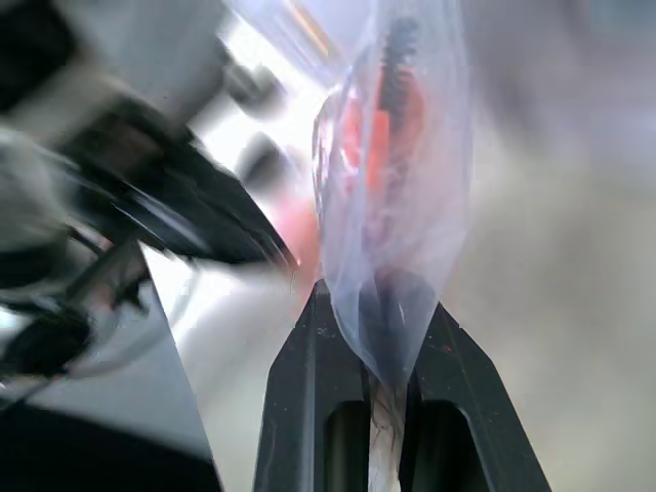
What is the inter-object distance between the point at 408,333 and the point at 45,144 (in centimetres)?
13.0

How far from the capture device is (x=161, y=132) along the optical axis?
0.475 ft

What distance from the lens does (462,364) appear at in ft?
0.21

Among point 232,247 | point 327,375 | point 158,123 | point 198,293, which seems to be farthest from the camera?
point 198,293

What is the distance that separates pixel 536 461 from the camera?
0.06 m

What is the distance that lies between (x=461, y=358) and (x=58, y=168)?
0.457ft

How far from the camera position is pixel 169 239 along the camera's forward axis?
0.13 metres

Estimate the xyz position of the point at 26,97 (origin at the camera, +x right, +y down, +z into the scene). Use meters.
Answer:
(-0.096, -0.046, 0.126)

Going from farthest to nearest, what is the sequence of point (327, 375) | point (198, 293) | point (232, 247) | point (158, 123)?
point (198, 293) → point (158, 123) → point (232, 247) → point (327, 375)

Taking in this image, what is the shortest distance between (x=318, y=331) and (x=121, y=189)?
103 millimetres

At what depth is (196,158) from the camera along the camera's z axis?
0.14 metres

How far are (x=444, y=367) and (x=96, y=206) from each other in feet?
0.44

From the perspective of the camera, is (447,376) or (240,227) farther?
(240,227)

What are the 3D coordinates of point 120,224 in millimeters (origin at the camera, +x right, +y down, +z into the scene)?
(-77, -6, 147)

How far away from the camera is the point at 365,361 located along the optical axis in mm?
65

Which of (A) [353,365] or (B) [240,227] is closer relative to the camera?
(A) [353,365]

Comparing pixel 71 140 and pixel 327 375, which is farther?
pixel 71 140

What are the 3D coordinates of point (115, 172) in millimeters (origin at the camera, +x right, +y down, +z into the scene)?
(-72, -24, 135)

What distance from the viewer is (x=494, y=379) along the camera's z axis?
63mm

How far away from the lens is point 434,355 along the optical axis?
0.07 m

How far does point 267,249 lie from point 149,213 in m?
0.04

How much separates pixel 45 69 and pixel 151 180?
0.155 ft

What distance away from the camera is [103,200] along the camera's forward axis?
14.1 centimetres
